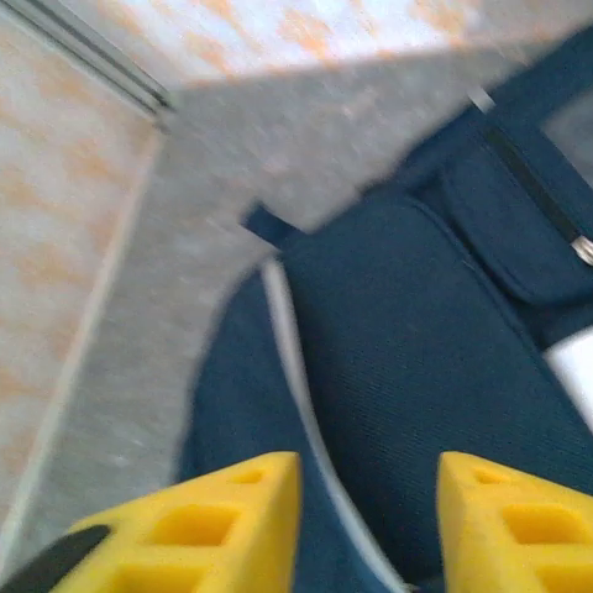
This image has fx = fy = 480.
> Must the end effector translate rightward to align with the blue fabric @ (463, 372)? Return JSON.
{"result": true}
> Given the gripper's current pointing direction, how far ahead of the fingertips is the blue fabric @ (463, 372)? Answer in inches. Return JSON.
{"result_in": 5.3}
